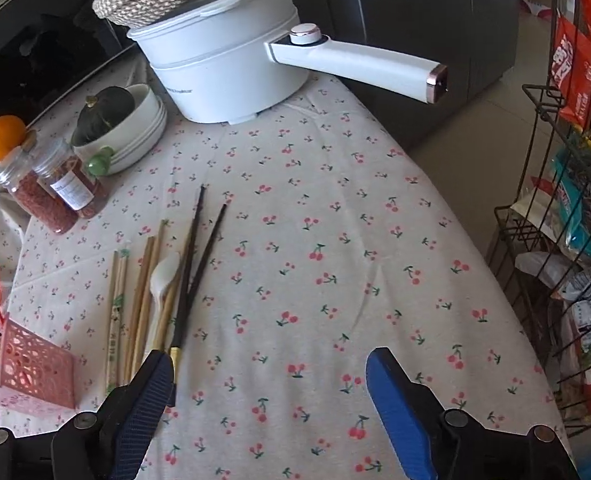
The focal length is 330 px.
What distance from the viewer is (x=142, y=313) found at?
0.954ft

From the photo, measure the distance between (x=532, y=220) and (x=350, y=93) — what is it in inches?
11.32

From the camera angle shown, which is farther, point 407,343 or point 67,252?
point 67,252

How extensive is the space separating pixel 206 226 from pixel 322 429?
232mm

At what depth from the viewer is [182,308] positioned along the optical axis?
0.281 metres

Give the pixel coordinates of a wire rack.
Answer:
(590, 214)

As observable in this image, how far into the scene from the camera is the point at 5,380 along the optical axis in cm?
17.5

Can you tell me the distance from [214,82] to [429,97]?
0.837 ft

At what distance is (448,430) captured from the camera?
67mm

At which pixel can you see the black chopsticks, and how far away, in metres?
[183, 309], 0.281 metres

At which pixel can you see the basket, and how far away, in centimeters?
(24, 368), 20.5 centimeters

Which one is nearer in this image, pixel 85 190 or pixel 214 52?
pixel 214 52

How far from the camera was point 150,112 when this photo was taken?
1.373 ft

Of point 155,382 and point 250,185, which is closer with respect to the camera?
point 155,382

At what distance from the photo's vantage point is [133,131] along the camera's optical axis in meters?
0.403

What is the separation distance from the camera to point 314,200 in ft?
1.076

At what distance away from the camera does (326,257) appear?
0.940 feet

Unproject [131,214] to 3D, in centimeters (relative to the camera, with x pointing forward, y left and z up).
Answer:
(38.5, 21.0, 3.7)

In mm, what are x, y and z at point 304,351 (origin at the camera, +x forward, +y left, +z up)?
(242, -8, -85)

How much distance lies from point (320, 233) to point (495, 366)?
0.190 m
